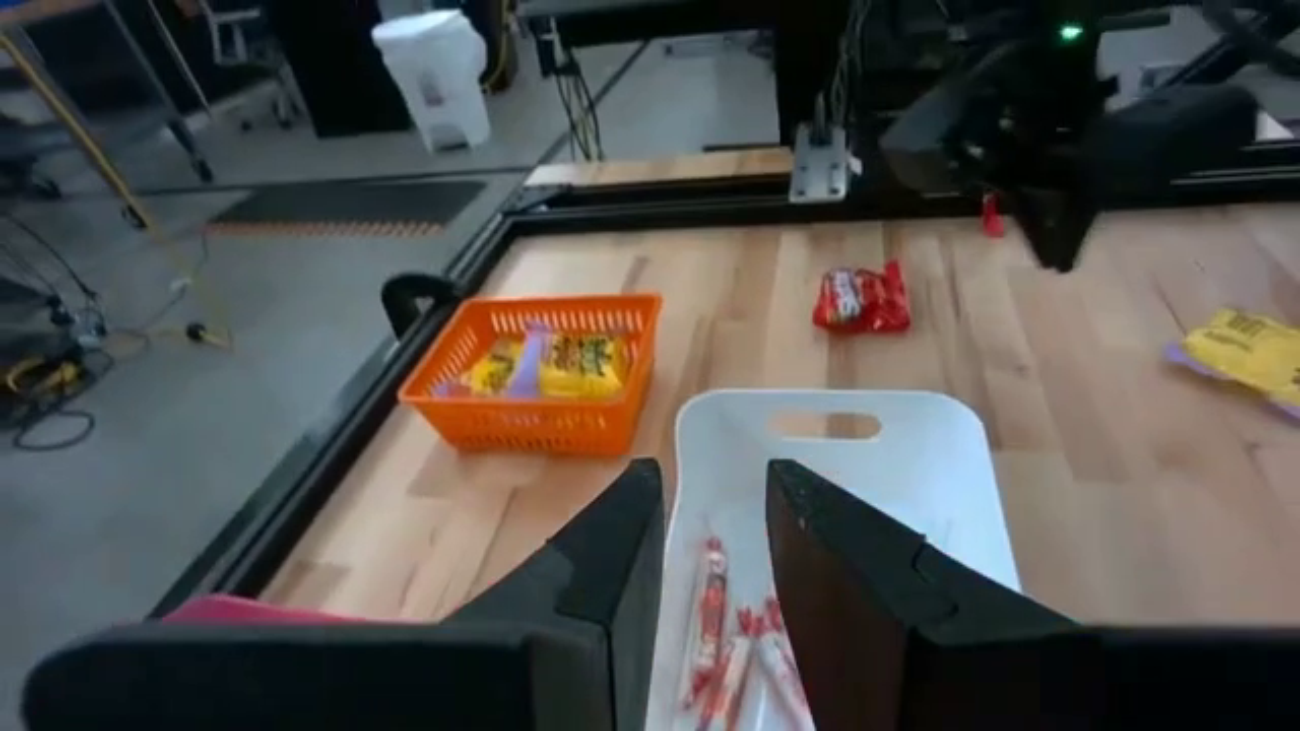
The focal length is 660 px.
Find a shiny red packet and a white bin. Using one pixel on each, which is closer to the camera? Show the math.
Shiny red packet: at (864, 295), depth ≈ 47.7 cm
White bin: at (431, 47), depth ≈ 322.1 cm
Comparison: 47.7 < 322.1
Closer to the camera: shiny red packet
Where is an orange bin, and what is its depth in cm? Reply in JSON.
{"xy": [525, 425], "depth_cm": 40.9}
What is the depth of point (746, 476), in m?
0.35
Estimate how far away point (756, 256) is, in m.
0.58
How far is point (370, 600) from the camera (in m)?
0.37
